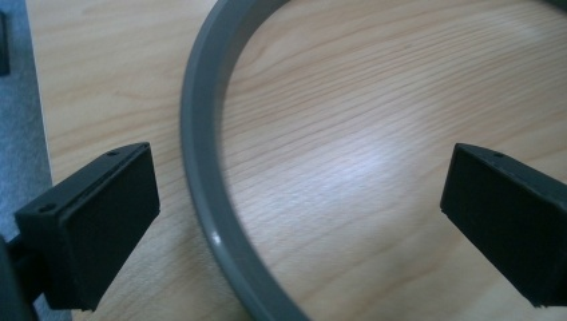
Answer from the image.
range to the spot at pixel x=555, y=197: 0.060 m
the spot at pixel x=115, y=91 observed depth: 0.139 m
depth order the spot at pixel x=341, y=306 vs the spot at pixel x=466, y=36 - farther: The spot at pixel x=466, y=36
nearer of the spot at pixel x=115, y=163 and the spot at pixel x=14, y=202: The spot at pixel x=115, y=163
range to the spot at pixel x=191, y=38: 0.155 m
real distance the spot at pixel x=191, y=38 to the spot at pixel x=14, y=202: 0.888 m
